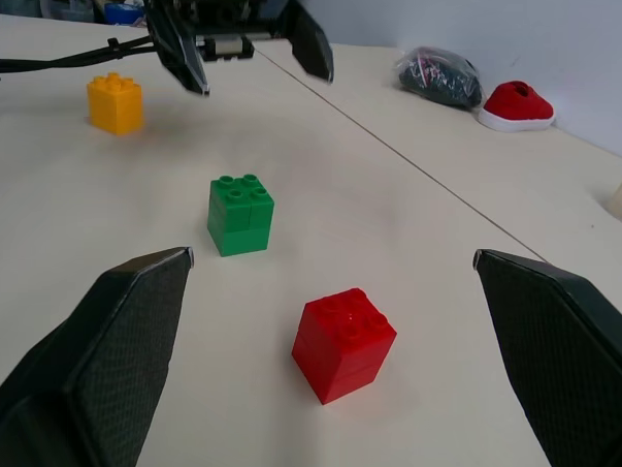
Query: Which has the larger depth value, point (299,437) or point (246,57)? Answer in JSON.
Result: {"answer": "point (246,57)"}
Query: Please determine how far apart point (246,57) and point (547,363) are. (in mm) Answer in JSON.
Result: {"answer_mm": 269}
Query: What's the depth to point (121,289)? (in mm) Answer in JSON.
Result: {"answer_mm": 68}
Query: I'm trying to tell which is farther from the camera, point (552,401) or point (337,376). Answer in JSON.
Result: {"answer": "point (337,376)"}
